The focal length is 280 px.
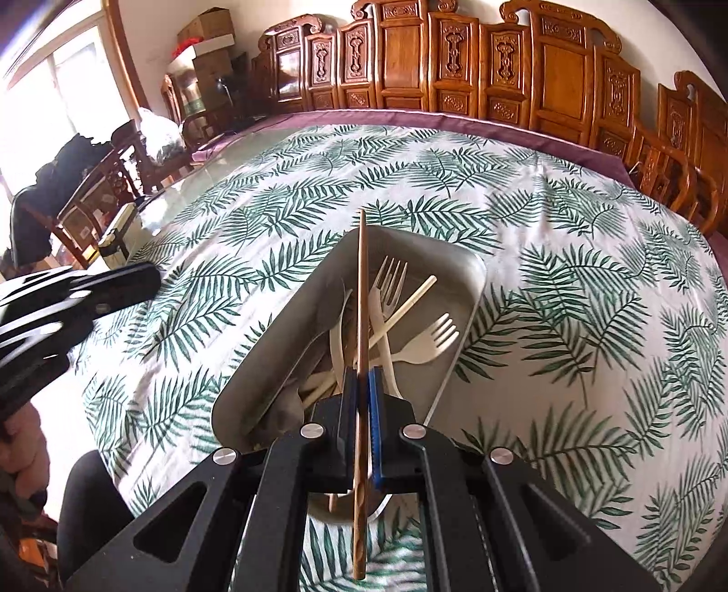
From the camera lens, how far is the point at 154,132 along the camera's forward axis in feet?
3.699

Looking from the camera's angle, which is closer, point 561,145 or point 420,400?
point 420,400

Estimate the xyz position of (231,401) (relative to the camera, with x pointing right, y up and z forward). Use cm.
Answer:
(-8.9, -6.4, 16.8)

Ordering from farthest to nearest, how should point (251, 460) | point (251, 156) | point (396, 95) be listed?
point (396, 95) → point (251, 156) → point (251, 460)

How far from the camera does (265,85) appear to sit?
1286mm

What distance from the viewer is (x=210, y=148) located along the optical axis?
3.710 ft

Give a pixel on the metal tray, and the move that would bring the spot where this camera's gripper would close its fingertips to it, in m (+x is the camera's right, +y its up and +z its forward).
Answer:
(272,359), offset (-0.067, -0.002, 0.067)

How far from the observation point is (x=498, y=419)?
6.96 inches

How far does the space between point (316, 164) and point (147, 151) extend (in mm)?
1562

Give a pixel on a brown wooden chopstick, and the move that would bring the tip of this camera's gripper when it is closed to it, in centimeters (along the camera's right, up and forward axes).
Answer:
[361, 291], offset (-0.2, 4.5, 2.2)

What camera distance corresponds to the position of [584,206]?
1.019 ft

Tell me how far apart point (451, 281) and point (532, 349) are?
93 millimetres

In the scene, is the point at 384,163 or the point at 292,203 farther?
the point at 384,163

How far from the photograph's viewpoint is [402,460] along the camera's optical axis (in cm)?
7.3

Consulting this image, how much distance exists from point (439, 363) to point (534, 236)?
20.7 centimetres

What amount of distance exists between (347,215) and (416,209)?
0.088m

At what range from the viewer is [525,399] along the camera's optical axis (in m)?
0.181

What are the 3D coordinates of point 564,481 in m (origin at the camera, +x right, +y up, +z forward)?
(0.147, -0.127, 0.134)

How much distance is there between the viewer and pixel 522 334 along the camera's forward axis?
0.213m
